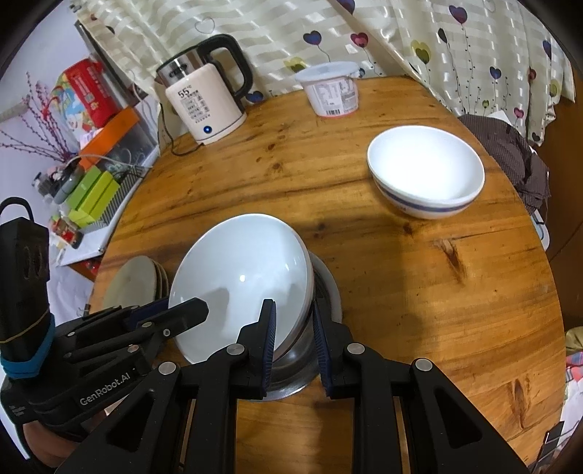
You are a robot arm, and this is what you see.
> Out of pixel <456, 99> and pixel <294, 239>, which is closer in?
pixel <294, 239>
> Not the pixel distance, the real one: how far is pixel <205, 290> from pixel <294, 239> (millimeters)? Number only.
88
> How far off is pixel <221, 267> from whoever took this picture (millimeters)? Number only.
180
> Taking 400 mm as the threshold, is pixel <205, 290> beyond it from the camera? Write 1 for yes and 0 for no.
0
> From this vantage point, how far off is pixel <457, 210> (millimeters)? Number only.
139
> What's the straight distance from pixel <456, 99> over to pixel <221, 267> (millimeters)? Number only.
746
